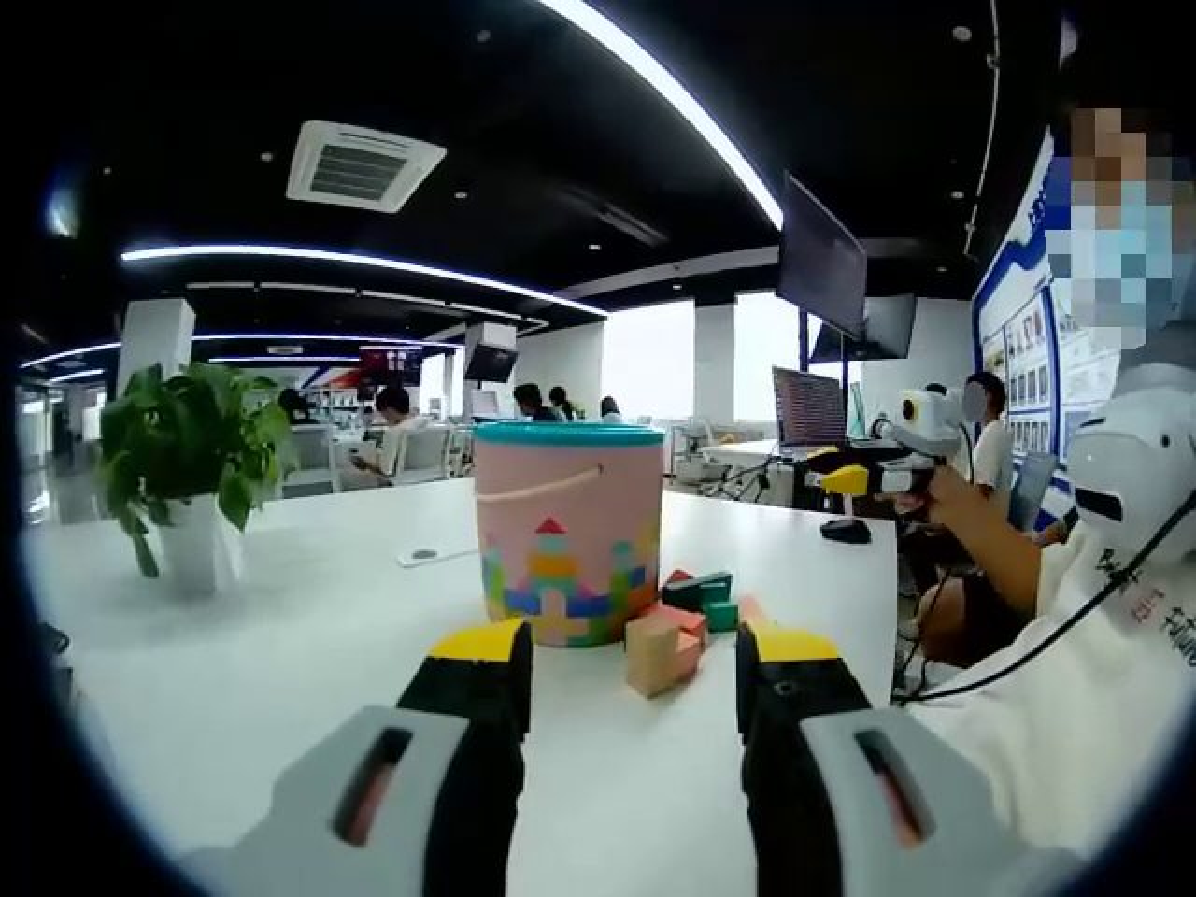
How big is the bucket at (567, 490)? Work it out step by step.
Real size: about 17.2 cm
Opposite edges: (479, 534), (658, 534)
Size in the image = 658 - 479 = 179 px
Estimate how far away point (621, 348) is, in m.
5.757
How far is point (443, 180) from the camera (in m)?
2.384
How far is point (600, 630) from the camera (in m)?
0.341
